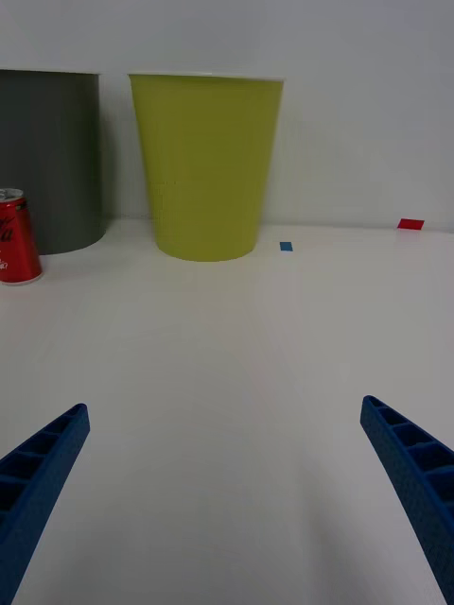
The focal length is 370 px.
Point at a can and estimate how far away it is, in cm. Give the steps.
Pixel: (16, 249)
Edge pixels: (21, 190), (21, 282)
Apparent size = 282 - 190 = 92 px
Physical size ≈ 10.7 cm
Depth = focal length × physical size / apparent size = 370 × 10.7 / 92 = 43.0 cm
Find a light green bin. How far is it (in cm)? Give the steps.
Pixel: (206, 165)
Edge pixels: (200, 261), (205, 75)
Apparent size = √((205 - 200)² + (261 - 75)²) = 186 px
Physical size ≈ 22.9 cm
Depth = focal length × physical size / apparent size = 370 × 22.9 / 186 = 45.6 cm
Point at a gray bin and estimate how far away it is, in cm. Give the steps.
Pixel: (53, 162)
Edge pixels: (45, 72), (56, 253)
Apparent size = √((56 - 45)² + (253 - 72)²) = 181 px
Physical size ≈ 22.7 cm
Depth = focal length × physical size / apparent size = 370 × 22.7 / 181 = 46.4 cm
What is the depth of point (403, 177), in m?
0.63
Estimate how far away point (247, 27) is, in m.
0.52
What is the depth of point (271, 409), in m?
0.29
